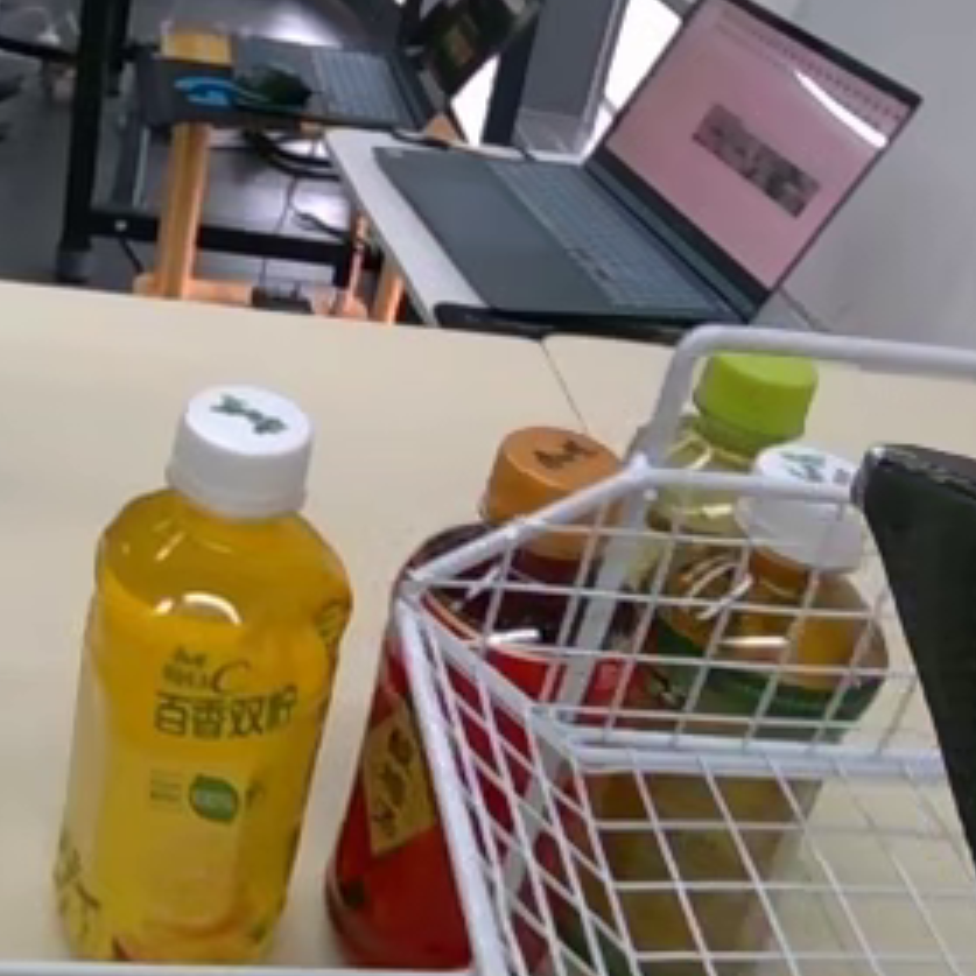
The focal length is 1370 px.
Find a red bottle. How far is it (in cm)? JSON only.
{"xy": [400, 820], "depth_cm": 33.5}
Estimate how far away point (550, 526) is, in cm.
21.0
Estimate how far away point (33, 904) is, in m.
0.366
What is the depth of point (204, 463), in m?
0.293
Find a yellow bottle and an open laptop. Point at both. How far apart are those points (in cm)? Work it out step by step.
Yellow bottle: at (194, 708), depth: about 30.3 cm
Open laptop: at (722, 152), depth: about 112.7 cm
Offset across the image: about 44.5 cm
Depth offset = 112.7 - 30.3 = 82.4 cm
Total distance = sqrt(offset across the image^2 + depth offset^2) = sqrt(44.5^2 + 82.4^2) = 93.6 cm
